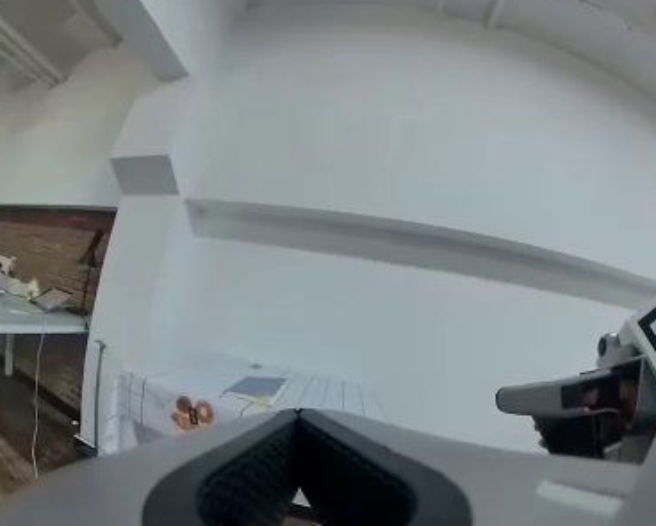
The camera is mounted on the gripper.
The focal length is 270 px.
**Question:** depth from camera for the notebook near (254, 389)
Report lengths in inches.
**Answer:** 30.0

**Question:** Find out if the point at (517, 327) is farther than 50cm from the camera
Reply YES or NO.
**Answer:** YES

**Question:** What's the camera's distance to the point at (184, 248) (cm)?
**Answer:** 127.5

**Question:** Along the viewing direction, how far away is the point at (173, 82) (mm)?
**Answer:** 1187

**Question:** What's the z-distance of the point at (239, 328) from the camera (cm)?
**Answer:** 123.4

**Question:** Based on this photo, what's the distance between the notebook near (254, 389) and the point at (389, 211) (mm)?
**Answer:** 885

